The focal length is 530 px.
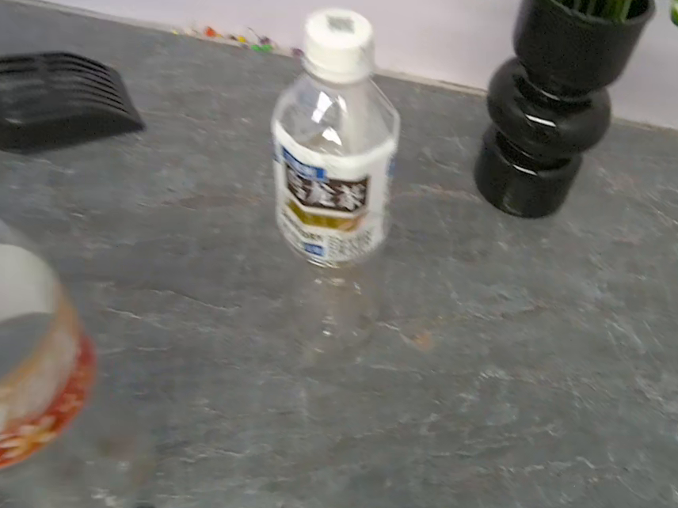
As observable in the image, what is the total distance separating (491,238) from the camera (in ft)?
1.47

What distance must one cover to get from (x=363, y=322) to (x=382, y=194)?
14.2 cm

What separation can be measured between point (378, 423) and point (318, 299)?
100 mm

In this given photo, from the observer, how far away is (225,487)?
32.6cm

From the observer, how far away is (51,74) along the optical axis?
49.8cm

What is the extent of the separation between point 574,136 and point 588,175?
0.13 meters

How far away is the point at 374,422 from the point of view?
0.35m

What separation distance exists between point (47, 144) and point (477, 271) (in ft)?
1.22

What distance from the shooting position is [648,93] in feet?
1.79

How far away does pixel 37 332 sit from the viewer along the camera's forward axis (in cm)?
20.1

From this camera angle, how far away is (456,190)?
1.585 feet

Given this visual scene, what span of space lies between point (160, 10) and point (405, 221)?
0.38 meters

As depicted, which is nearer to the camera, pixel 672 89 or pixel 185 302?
pixel 185 302

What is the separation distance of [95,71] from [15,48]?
0.10m

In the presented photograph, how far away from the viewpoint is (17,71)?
0.50 metres

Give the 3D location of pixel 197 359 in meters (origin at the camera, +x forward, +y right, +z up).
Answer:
(0.376, -0.090, -0.065)

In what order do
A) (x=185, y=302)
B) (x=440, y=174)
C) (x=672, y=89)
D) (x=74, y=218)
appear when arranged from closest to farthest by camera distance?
1. (x=185, y=302)
2. (x=74, y=218)
3. (x=440, y=174)
4. (x=672, y=89)

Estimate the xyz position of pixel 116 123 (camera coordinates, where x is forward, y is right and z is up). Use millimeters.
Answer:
(500, -189, 108)

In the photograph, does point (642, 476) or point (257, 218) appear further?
point (257, 218)

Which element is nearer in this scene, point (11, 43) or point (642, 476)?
point (642, 476)

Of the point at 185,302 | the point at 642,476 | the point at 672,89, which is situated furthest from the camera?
the point at 672,89

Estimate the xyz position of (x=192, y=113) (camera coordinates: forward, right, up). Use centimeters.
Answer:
(53.2, -13.3, 12.6)

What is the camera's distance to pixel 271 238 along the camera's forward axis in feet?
1.45
